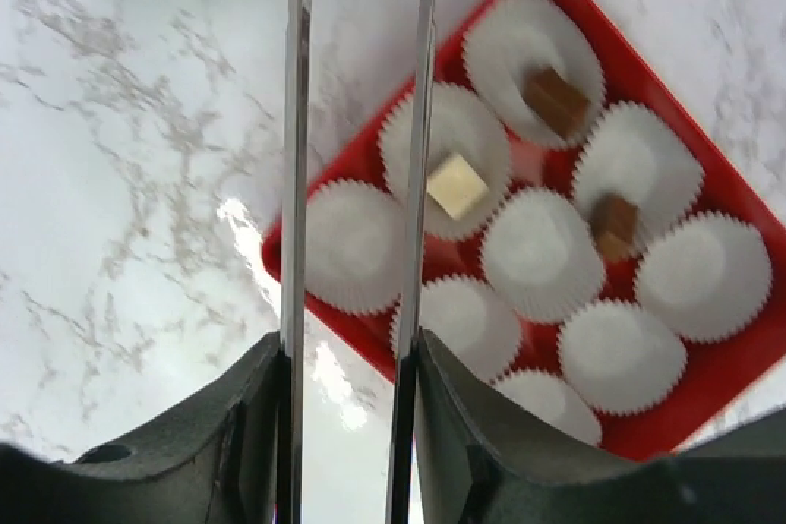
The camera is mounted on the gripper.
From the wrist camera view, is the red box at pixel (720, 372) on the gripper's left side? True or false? false
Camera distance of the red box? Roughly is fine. roughly 33 cm
